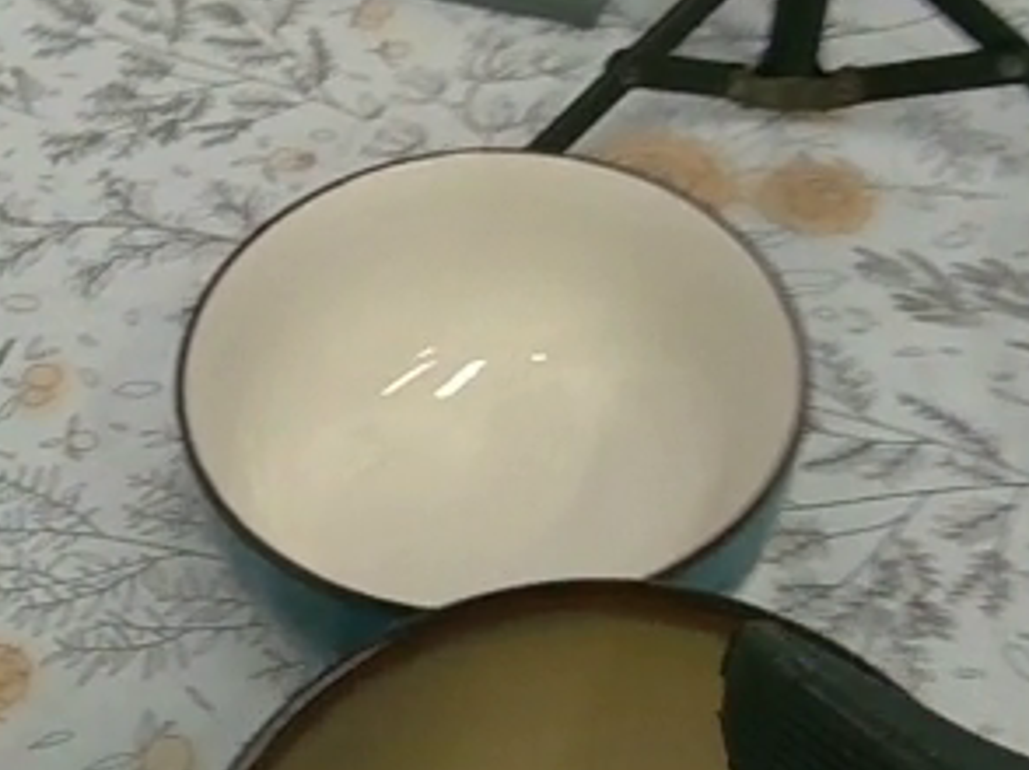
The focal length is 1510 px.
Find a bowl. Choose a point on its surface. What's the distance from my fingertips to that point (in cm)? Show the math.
Where the fingertips would meet: pixel (275, 640), depth ≈ 14.9 cm
Bowl: pixel (491, 362), depth ≈ 32.6 cm
Ahead = object depth - fingertip depth = 32.6 - 14.9 = 17.7 cm
Right of the fingertips ≈ 4.4 cm
Down from the fingertips ≈ -3.8 cm
Distance = √(ahead² + right² + down²) = √(17.7² + 4.4² + (-3.8)²) = 18.6 cm
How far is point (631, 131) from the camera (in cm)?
40.0
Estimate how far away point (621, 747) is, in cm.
22.1
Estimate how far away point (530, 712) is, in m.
0.218
